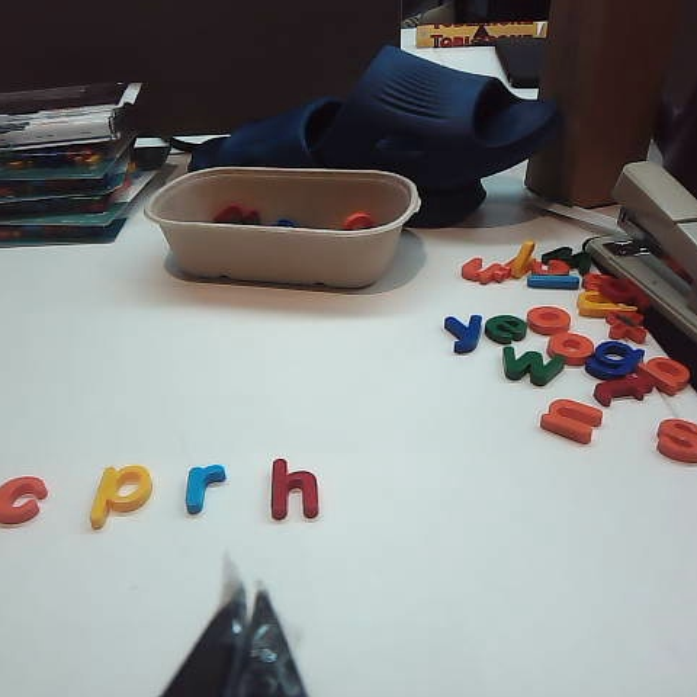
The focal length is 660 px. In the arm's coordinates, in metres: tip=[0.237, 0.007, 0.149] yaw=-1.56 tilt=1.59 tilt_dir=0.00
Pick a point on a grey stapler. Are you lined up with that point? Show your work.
Grey stapler: at (693, 265)
Going straight down, the gripper lands: below the picture
Offset right in the picture ≈ 0.215 m
Offset up in the picture ≈ 0.286 m
Picture right, in the arm's axes = (cos(yaw), sin(yaw)) = (cos(-1.56), sin(-1.56)) = (0.011, -1.000)
Picture up, in the arm's axes = (-sin(yaw), cos(yaw)) = (1.000, 0.011)
Move = offset right * picture right + offset up * picture up = 0.215 * (0.011, -1.000) + 0.286 * (1.000, 0.011) = (0.288, -0.212) m
New position = tip + move = (0.237, 0.007) + (0.288, -0.212) = (0.525, -0.205) m
Length of the move = sqrt(0.288^2 + (-0.212)^2) = 0.358 m
Lined up (within 0.02 m)? 0.358 >= 0.02, so no
